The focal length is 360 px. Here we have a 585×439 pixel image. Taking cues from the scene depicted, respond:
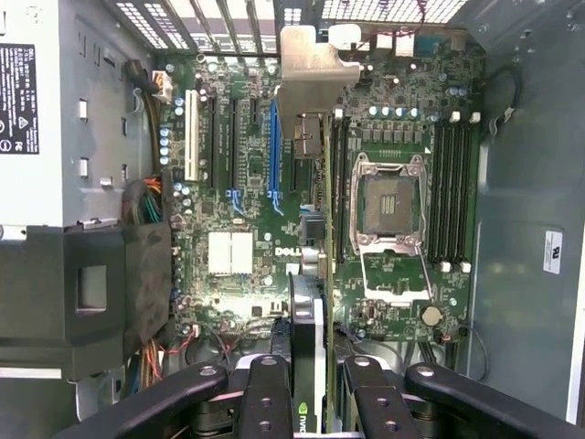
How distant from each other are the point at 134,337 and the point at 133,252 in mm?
66

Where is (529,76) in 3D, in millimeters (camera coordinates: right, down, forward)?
(194, -120, 290)

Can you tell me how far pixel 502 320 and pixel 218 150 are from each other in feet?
1.013

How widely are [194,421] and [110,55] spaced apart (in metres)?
0.279

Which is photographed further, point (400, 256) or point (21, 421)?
point (400, 256)

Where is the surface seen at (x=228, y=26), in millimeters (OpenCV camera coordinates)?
(-52, -162, 294)

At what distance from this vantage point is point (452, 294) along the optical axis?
375 millimetres

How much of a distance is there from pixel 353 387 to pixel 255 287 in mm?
287

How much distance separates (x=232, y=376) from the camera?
10.4 centimetres

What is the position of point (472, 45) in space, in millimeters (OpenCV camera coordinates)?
(176, -174, 348)

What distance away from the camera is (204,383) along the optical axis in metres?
0.091

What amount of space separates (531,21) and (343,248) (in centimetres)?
23.7

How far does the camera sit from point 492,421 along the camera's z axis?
80 millimetres

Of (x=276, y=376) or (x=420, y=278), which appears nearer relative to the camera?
(x=276, y=376)

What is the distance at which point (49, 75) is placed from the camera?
213 mm

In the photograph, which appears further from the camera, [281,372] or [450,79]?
[450,79]

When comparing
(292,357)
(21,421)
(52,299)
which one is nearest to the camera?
(292,357)

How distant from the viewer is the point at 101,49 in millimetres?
258

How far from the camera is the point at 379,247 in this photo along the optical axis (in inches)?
14.17

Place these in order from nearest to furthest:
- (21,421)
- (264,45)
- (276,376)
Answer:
(276,376) < (21,421) < (264,45)

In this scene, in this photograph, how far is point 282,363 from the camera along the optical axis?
0.106m

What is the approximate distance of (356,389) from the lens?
0.291 ft

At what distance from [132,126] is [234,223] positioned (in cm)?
12.8
